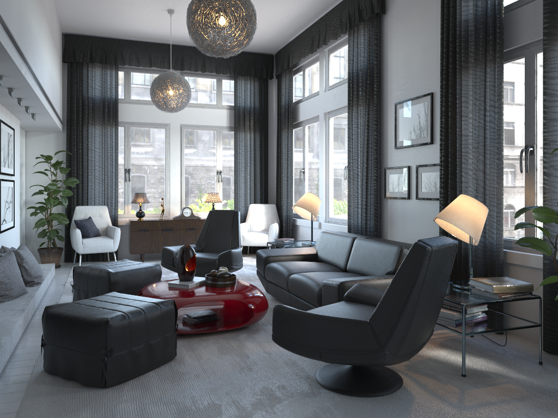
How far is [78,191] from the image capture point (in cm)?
699

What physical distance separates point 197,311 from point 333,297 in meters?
1.36

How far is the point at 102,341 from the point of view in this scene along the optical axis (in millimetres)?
2535

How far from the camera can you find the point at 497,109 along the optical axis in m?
3.49

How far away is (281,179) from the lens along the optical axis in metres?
7.71

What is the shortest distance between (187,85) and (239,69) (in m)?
1.94

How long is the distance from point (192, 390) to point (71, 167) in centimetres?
530

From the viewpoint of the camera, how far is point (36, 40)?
422 cm

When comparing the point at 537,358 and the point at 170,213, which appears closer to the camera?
the point at 537,358

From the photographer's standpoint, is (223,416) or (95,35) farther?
(95,35)

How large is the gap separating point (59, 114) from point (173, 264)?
293 cm

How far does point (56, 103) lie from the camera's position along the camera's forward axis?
613 cm

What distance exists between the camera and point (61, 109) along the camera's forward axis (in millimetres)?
6889

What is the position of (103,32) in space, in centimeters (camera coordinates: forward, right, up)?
(691, -251, 225)

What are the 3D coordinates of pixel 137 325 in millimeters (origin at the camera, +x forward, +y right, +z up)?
(2694, -789, -760)

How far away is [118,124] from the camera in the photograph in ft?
23.5

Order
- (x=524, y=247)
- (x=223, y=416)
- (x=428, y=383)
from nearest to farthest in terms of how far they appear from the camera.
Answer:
(x=223, y=416)
(x=428, y=383)
(x=524, y=247)

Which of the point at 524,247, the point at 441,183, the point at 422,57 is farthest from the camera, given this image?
the point at 422,57

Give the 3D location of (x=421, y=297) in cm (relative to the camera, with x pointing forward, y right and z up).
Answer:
(227, 67, -51)

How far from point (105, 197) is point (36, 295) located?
9.83ft

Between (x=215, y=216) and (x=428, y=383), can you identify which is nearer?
(x=428, y=383)

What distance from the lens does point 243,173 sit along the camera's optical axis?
7841mm

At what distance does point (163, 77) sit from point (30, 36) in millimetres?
2123
